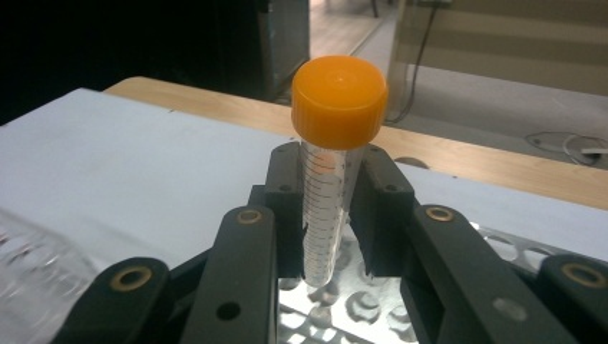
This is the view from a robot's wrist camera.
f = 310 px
**Which object has the greater depth, the orange cap seen at (x=340, y=106) or the spot at pixel (x=118, y=258)?**
spot at pixel (x=118, y=258)

**Depth to the spot at pixel (x=397, y=26), please. Answer in metres. Just the number.**
1.361

**Find which of the spot at pixel (x=396, y=267) and the spot at pixel (x=17, y=284) lies farther from the camera.**
spot at pixel (x=17, y=284)

**Taking 0.62 meters as the threshold, is the spot at pixel (x=475, y=62) beyond it from the camera?**
yes

**Does the camera see the spot at pixel (x=247, y=22) from a shorter distance than the spot at pixel (x=241, y=152)?**
no

**Length of the straight line joining the spot at pixel (x=397, y=26) and the spot at pixel (x=247, y=22), in metres? Just the number.**
0.663

